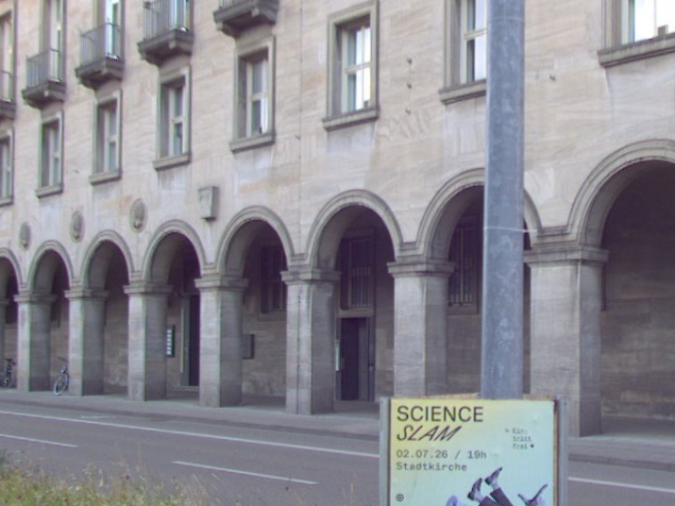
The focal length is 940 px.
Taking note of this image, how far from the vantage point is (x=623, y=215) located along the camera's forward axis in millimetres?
19738

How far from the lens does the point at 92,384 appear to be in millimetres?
30121

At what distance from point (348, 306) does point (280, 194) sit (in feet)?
15.3

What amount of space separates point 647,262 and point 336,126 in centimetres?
748

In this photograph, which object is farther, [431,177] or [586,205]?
[431,177]

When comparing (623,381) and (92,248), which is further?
(92,248)

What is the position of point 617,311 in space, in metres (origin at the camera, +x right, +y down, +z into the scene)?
(6.01, 1.19, 19.62)

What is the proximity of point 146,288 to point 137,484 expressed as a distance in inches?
656

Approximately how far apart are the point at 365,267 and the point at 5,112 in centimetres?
1544

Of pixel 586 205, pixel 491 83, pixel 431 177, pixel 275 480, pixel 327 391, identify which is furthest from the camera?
pixel 327 391

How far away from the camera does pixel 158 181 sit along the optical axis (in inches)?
1074

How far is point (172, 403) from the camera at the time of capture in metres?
27.5

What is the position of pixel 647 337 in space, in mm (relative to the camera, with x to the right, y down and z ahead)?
(6477, 1701, 19032)

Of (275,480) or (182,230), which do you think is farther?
(182,230)

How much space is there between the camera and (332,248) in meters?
22.3

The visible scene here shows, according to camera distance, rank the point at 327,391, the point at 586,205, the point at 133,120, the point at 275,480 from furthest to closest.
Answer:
the point at 133,120, the point at 327,391, the point at 586,205, the point at 275,480

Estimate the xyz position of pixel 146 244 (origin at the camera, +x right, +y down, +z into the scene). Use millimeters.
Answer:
(-5280, -172, 27471)

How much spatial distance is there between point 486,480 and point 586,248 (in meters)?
5.94

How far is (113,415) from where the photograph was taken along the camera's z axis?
24.8m

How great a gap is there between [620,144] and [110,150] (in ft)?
61.1

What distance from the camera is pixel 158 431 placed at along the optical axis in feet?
65.0

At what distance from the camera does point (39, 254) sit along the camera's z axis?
1277 inches

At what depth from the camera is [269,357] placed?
28585 mm
